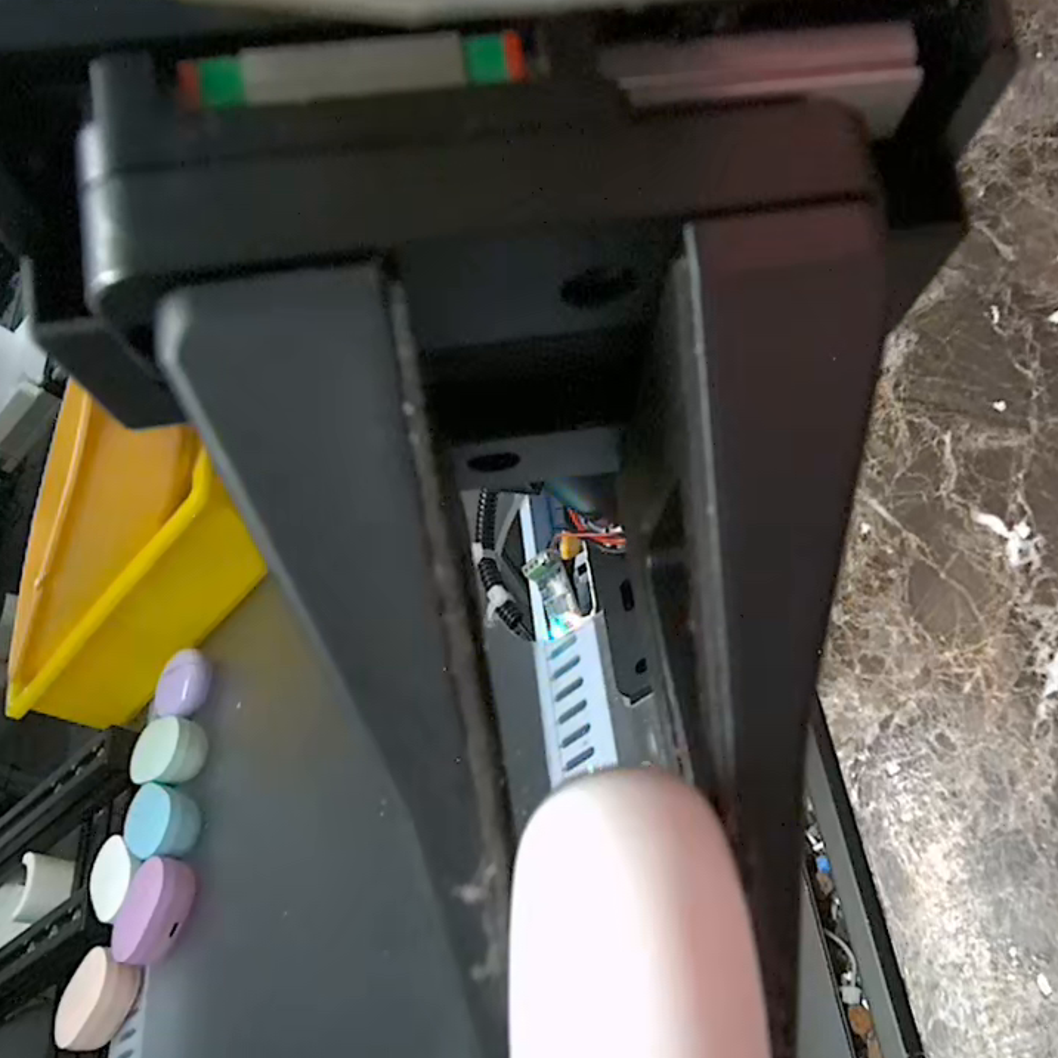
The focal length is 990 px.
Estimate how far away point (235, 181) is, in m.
0.084
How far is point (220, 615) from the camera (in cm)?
68.2
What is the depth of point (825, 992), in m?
0.330
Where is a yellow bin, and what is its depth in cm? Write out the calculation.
Pixel: (92, 667)
Edges: (27, 548), (251, 587)
Apparent size = √((251 - 27)² + (587 - 548)²) = 227 px
Physical size ≈ 15.3 cm
Distance from the camera = focal length × physical size / apparent size = 990 × 15.3 / 227 = 66.7 cm
